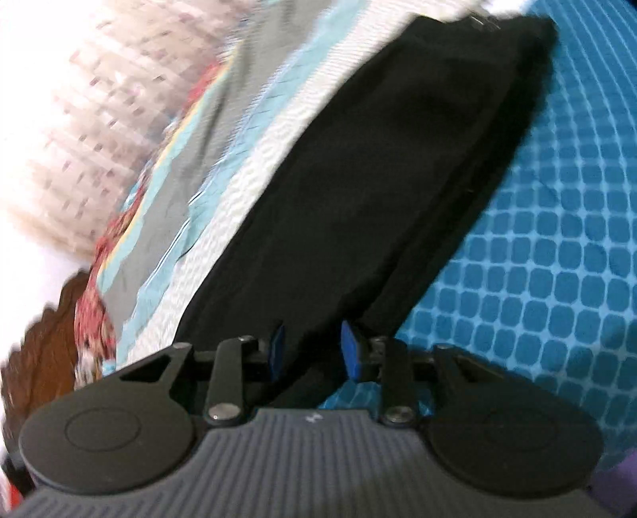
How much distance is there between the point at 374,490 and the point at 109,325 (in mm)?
1190

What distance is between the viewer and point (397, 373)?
0.071 metres

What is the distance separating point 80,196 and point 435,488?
1.824 metres

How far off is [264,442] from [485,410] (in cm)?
4.7

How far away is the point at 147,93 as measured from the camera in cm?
106.8

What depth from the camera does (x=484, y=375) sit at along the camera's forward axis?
0.067m

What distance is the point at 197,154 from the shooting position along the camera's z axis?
574 mm

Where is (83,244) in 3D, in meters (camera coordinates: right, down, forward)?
(-1.411, -0.065, 1.407)

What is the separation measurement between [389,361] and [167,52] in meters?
1.466

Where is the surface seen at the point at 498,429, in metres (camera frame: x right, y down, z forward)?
(0.037, 0.035, 0.044)

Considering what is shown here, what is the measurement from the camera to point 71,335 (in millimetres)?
1045

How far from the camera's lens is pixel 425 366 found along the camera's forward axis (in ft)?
0.255

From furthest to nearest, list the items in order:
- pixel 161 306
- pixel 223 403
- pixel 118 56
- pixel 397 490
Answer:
pixel 118 56
pixel 161 306
pixel 223 403
pixel 397 490

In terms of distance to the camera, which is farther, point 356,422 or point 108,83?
point 108,83

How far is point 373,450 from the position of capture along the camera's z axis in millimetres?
45

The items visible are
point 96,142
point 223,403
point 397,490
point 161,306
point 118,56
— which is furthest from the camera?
point 96,142

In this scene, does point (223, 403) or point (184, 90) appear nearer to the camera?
point (223, 403)

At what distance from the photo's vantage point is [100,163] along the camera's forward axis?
1178mm

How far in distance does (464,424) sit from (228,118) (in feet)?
1.927

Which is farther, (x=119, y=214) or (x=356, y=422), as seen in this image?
(x=119, y=214)

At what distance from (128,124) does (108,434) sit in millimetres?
1526

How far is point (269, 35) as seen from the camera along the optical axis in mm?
464

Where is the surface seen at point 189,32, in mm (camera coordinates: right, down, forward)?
(-554, -982, 949)
